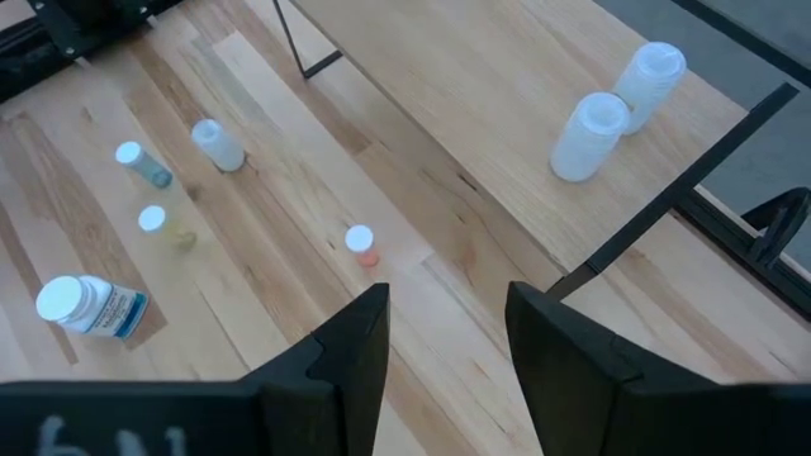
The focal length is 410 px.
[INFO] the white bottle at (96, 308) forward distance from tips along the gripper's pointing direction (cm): 22
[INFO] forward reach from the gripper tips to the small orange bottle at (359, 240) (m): 0.26
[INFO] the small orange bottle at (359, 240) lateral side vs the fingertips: left
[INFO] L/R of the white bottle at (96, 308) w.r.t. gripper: left
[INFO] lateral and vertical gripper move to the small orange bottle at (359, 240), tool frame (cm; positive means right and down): [-6, 9]
